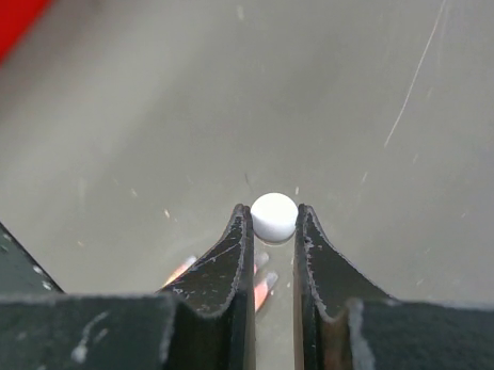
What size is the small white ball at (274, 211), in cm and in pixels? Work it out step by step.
Actual size ≈ 1.5 cm
Edge pixels: (274, 193), (274, 242)
Size in pixels = 242 - 193 = 49 px
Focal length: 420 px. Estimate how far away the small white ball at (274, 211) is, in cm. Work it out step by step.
Distance = focal length * actual size / size in pixels = 420 * 1.5 / 49 = 12.9 cm
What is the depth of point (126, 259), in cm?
34.8
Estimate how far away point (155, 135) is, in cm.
36.5
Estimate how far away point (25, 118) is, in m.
0.392
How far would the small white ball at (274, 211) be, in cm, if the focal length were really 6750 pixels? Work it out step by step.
Distance = focal length * actual size / size in pixels = 6750 * 1.5 / 49 = 206.6 cm
